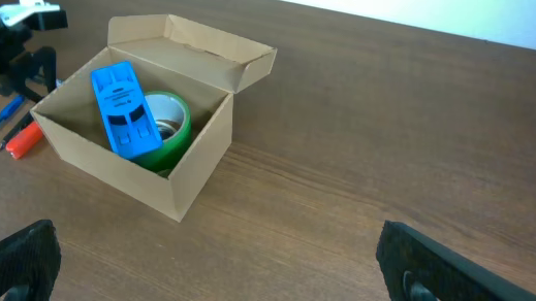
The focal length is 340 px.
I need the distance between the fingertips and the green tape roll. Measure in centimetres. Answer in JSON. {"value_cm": 34.7}
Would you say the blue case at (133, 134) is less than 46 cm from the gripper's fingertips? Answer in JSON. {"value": true}
